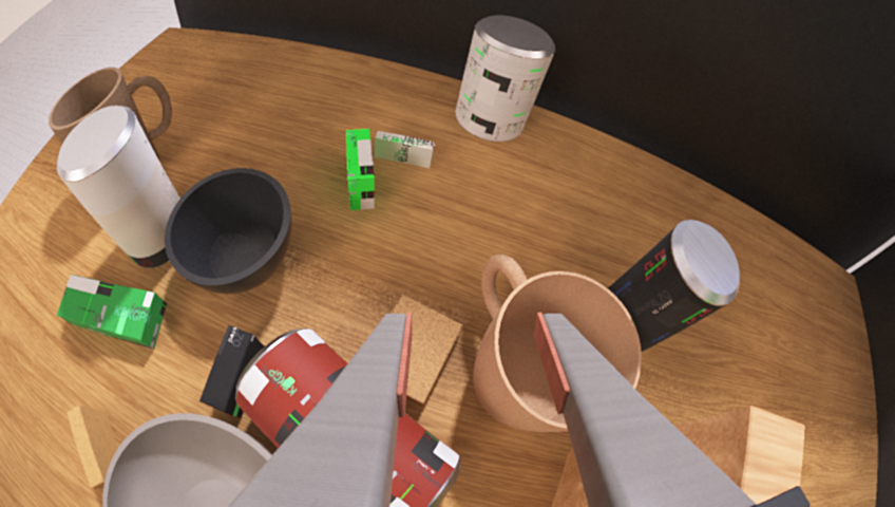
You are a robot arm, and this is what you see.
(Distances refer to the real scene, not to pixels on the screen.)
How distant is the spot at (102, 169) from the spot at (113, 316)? 11.5 cm
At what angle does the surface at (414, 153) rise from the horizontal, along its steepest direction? 90 deg
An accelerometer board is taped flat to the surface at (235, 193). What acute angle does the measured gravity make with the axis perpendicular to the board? 73 deg
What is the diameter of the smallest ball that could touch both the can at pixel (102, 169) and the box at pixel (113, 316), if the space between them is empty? 2.5 cm
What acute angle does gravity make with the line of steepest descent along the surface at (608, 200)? 90 deg
